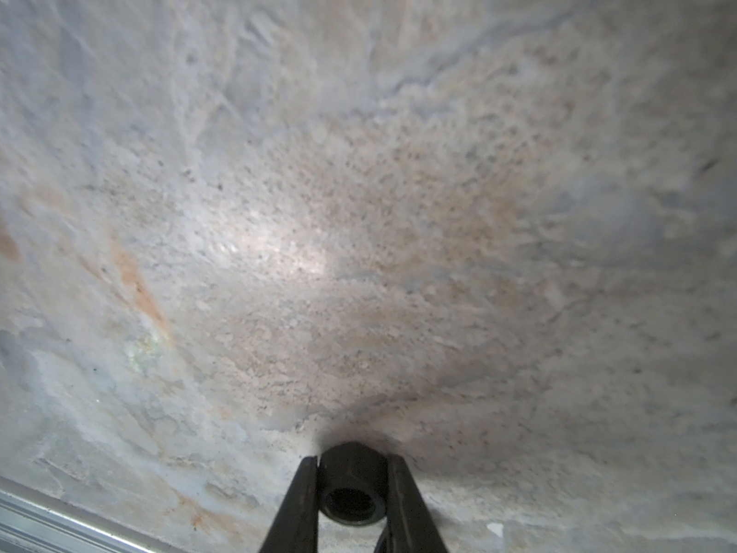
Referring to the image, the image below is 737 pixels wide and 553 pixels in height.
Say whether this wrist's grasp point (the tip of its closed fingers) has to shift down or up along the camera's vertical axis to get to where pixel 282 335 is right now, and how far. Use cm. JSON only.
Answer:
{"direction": "up", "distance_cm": 4.2}

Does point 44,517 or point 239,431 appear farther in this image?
point 44,517

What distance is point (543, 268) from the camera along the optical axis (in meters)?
0.065

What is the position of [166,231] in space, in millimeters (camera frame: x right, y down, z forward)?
(-49, -10, 73)

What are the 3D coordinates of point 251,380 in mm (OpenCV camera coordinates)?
(-35, 29, 88)

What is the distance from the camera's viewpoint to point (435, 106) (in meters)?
0.057

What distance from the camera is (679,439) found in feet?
0.247

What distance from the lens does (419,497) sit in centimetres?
6.9

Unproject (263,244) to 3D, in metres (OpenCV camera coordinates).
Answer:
(-0.025, -0.007, 0.071)

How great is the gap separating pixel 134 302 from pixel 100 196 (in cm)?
2.7

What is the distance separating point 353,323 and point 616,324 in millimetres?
56

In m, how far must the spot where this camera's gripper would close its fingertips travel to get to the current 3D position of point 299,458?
0.019

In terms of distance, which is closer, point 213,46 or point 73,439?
point 213,46

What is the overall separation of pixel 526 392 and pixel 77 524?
0.709 feet

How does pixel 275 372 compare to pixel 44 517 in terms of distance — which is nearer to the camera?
pixel 275 372

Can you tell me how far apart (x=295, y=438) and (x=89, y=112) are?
9.3 centimetres

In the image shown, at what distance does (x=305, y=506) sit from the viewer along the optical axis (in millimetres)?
67

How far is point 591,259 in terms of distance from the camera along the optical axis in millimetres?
63

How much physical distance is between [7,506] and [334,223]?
237mm

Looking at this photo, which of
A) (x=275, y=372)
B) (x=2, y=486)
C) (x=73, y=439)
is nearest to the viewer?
(x=275, y=372)

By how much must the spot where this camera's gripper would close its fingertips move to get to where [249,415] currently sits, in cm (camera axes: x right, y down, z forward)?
(-3.2, -1.6, 0.3)

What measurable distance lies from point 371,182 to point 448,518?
102mm

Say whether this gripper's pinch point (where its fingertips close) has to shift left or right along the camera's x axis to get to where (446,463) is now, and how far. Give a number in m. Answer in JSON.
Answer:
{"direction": "right", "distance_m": 0.029}

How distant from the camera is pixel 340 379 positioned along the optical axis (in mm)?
83

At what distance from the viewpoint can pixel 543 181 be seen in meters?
0.059

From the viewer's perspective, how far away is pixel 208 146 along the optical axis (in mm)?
65

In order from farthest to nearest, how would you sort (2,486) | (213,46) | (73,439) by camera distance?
(2,486) > (73,439) > (213,46)
